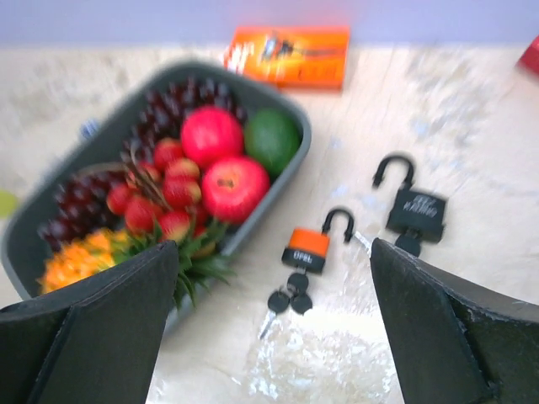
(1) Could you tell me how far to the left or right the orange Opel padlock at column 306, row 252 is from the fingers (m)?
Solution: The arm's lateral step to align the jaws with the orange Opel padlock at column 306, row 252 is 0.033m right.
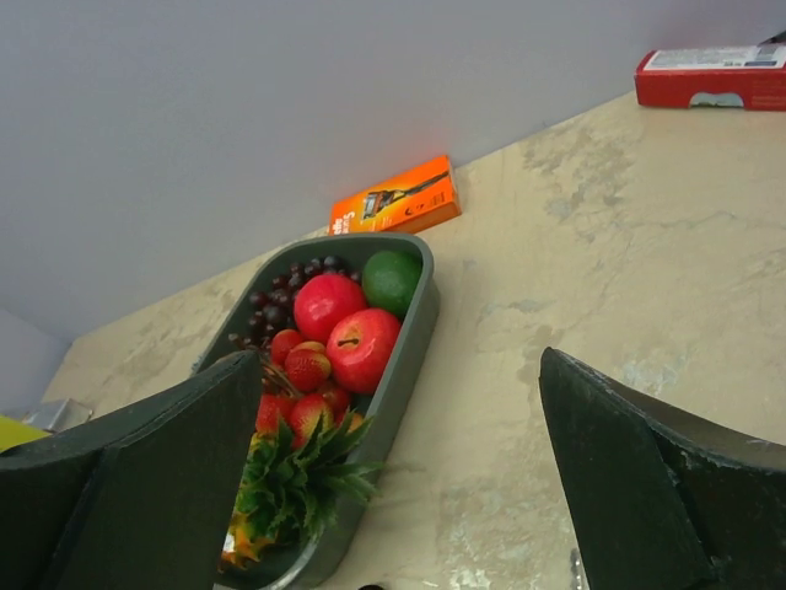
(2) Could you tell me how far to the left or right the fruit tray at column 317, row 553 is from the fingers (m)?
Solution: The arm's lateral step to align the jaws with the fruit tray at column 317, row 553 is 0.058m left.
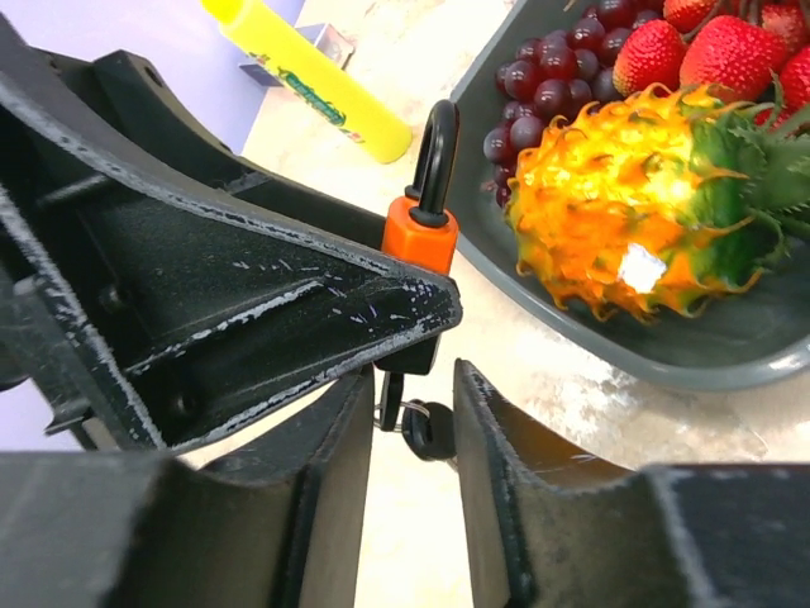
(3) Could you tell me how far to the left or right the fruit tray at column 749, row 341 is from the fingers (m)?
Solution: The arm's lateral step to align the jaws with the fruit tray at column 749, row 341 is 0.159m right.
